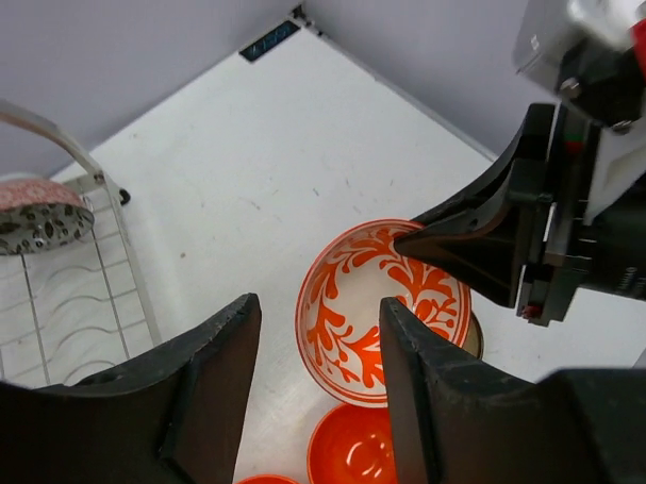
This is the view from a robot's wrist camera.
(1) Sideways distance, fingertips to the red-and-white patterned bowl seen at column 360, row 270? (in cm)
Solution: right: 2.3 cm
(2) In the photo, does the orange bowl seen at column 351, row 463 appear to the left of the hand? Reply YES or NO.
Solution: NO
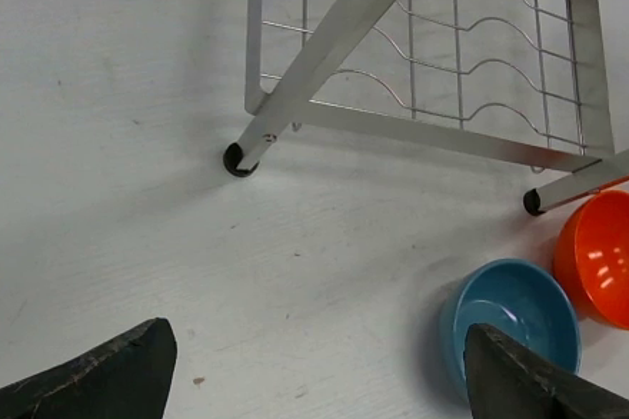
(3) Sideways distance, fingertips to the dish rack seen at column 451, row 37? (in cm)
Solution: right: 10.0 cm
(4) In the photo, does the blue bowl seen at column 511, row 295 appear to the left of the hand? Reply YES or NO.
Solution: NO
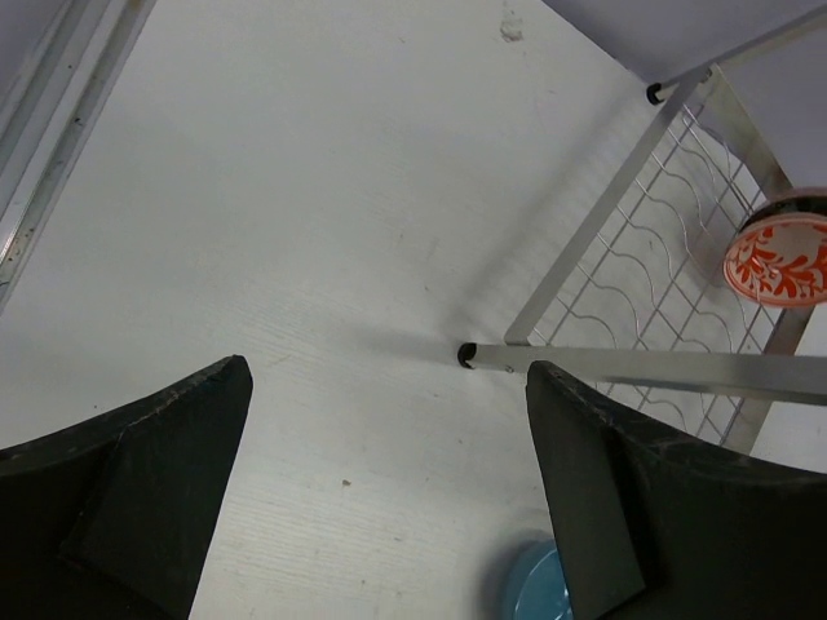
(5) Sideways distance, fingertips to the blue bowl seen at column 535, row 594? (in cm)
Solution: right: 12.5 cm
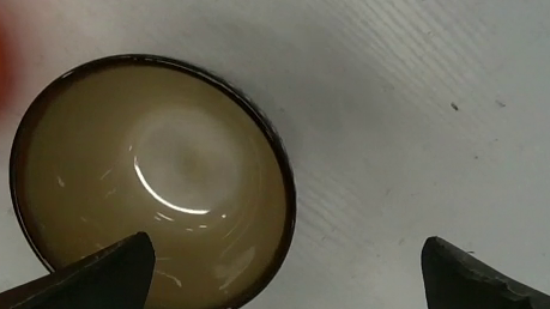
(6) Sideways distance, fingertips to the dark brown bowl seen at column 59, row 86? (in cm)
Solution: left: 8.3 cm
